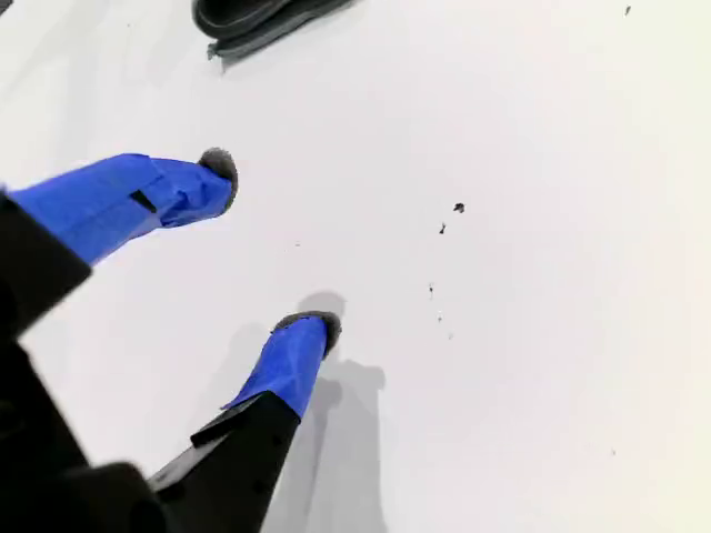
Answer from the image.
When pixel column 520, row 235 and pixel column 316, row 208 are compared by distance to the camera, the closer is pixel column 520, row 235.
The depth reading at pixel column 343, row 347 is 157 millimeters.
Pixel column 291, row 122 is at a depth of 207 millimeters.
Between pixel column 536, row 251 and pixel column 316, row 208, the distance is 81 millimeters.
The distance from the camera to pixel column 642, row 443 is 108 millimeters.
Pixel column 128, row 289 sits 225 millimeters from the camera.
